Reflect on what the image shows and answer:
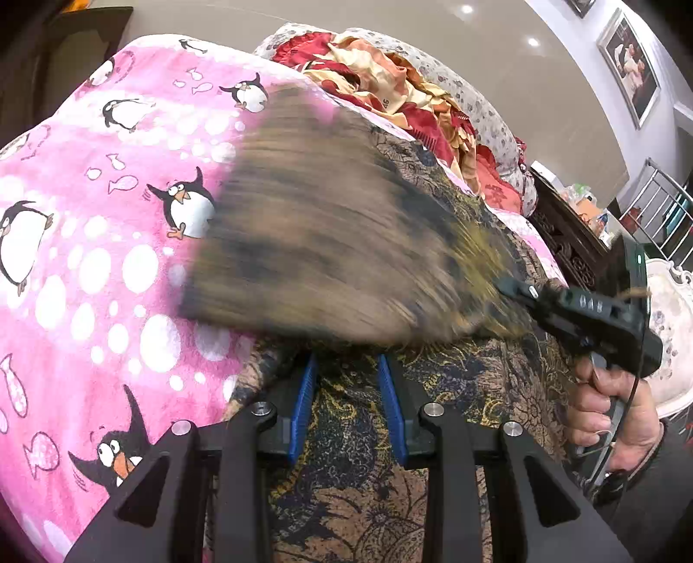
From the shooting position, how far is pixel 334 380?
0.121 metres

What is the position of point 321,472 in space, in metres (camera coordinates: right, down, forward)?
(-0.011, 0.074, 0.089)

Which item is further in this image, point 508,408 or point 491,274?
point 491,274

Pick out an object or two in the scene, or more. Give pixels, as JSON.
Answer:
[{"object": "garment", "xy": [325, 238]}, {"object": "pink penguin blanket", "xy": [108, 260]}, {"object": "white chair", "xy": [671, 303]}]

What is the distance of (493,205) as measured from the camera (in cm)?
81.3

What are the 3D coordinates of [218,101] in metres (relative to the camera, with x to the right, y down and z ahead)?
(-0.110, -0.162, 0.165)

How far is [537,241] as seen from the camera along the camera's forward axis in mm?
522

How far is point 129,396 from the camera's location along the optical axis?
0.066 m

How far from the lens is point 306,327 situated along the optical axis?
110 millimetres

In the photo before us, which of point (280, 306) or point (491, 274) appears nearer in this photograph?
point (280, 306)

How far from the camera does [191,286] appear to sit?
0.103 meters

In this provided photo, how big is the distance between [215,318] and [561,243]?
4.790 feet

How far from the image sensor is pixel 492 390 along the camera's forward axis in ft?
0.489

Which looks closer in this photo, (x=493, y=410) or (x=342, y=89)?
(x=493, y=410)

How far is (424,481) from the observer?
4.05 inches

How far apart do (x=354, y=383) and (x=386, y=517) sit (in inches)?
2.72

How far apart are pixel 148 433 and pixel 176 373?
2.7 centimetres

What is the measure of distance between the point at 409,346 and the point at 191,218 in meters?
0.142
